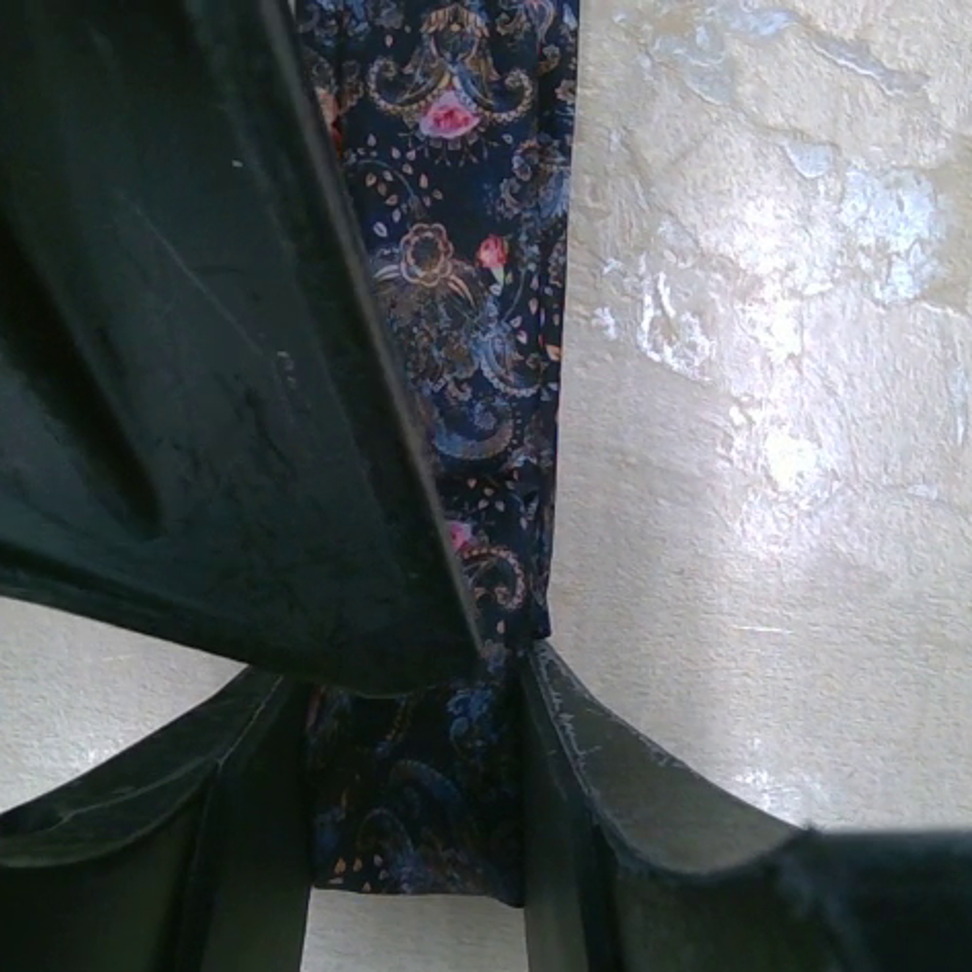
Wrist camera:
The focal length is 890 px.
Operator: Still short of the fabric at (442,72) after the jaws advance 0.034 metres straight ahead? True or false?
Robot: True.
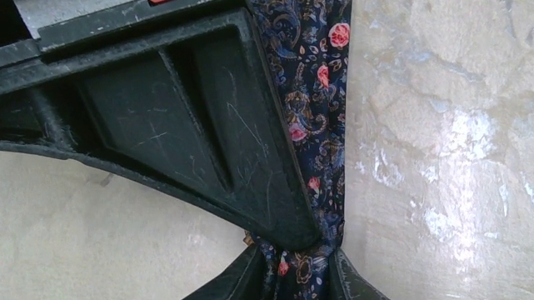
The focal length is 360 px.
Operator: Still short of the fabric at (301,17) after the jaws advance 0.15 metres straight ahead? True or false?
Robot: False.
